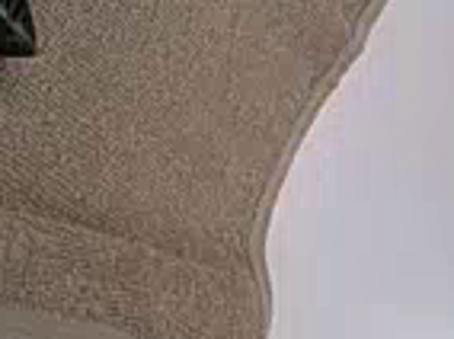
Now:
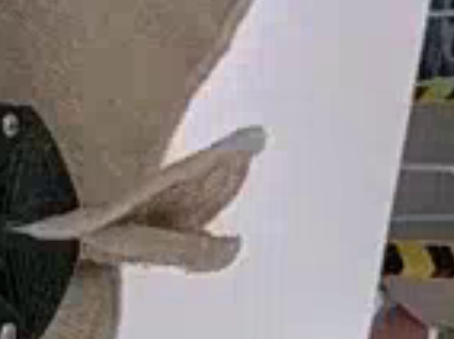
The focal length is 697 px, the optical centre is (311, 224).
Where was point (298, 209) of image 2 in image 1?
[412, 218]
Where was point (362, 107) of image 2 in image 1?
out of view
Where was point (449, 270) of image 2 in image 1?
out of view
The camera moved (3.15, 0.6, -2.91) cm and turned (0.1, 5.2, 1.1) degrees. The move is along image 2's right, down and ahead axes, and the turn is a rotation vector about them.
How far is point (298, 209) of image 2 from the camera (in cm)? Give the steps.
Same point in image 1: (412, 218)
Lens distortion: small
Corrected for the turn = (412, 218) rotated by (-0.1, -5.2, -1.1) degrees = (348, 218)
Disparity in x = 348 - 298 = 50 px
Pixels from centre = 348 - 311 = 37 px
Depth = (focal length · move right - pixels from centre · move ahead) / disparity = (697 · 3.15 - 37 · (-2.91)) / 50 = (2195.55 - (-107.67)) / 50 = 2303.22 / 50 = 46.1 cm
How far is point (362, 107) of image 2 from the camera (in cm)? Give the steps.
Same point in image 1: out of view, so can't triangulate
Depth by eye ≈ 53.3 cm
